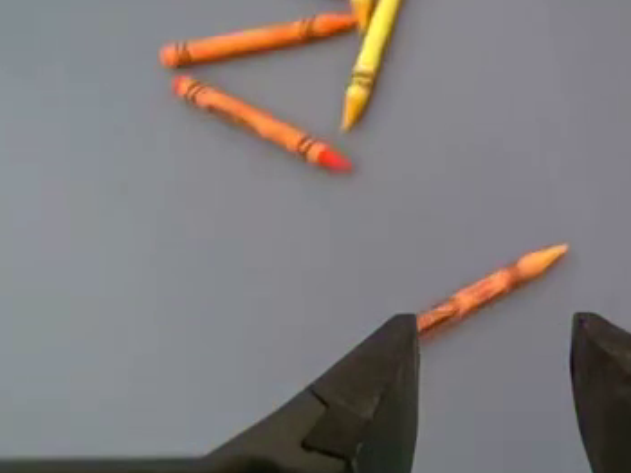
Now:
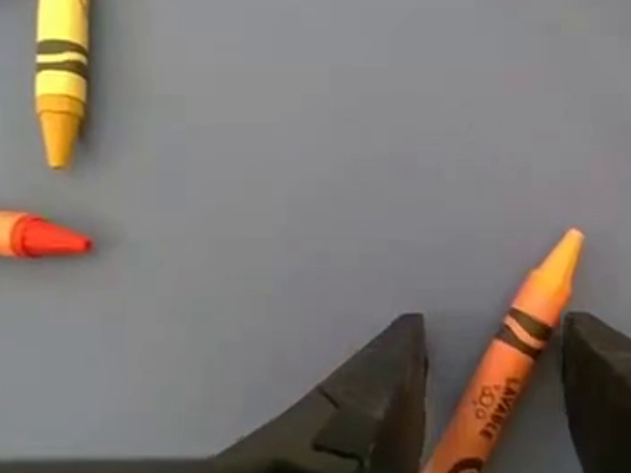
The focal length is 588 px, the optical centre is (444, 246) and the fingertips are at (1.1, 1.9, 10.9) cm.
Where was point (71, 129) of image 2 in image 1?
[358, 112]
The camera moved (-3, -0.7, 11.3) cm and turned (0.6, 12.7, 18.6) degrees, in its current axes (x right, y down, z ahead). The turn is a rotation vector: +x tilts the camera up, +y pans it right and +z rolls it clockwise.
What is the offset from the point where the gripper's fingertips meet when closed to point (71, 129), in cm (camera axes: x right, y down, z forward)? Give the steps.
Same point in image 1: (358, 112)
Lens distortion: small
Corrected for the turn = (358, 112) rotated by (-0.6, -12.7, -18.6) degrees = (180, 168)
Shift in x = 180 − 71 = 109 px
Pixels from centre = 180 − 444 = -264 px
Depth = (focal length × move right − pixels from centre × move ahead) / shift = (588 × (-3) − (-264) × 11.3) / 109 = (-1764 − (-2983.2)) / 109 = 1219.2 / 109 = 11.2 cm
Right of the camera = (x − centre x) × depth / focal length = (71 − 444) × 11.2 / 588 = -7.1 cm
Down from the camera = (y − centre y) × depth / focal length = (129 − 246) × 11.2 / 588 = -2.2 cm
From the fingertips = (right, down, depth) − fingertips = (-7.1, -2.2, 11.2) − (1.1, 1.9, 10.9) = (-8.2, -4.1, 0.3) cm
Between the fingers? no
